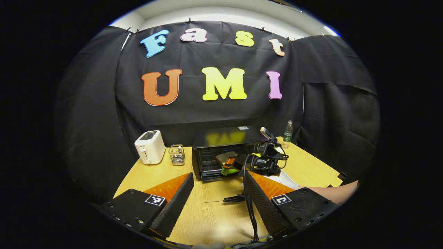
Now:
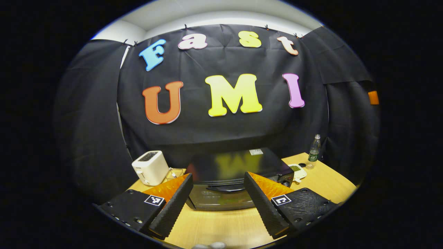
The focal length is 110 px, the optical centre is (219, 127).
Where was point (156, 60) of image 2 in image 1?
[158, 48]
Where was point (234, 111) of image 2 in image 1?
[223, 97]
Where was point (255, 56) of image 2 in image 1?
[246, 53]
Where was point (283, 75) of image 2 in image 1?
[267, 72]
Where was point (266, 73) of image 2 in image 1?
[253, 69]
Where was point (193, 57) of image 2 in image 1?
[193, 49]
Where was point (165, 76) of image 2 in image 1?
[165, 63]
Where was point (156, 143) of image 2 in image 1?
[152, 123]
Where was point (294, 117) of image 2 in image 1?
[272, 106]
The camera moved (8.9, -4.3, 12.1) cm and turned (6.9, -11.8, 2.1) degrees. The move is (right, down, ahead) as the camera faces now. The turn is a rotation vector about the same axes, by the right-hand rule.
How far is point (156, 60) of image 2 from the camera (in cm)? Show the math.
Same point in image 1: (158, 48)
Lens distortion: too large to triangulate
Estimated depth ≈ 55.6 cm
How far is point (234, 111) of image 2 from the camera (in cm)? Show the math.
Same point in image 1: (223, 97)
Lens distortion: too large to triangulate
Estimated depth ≈ 62.6 cm
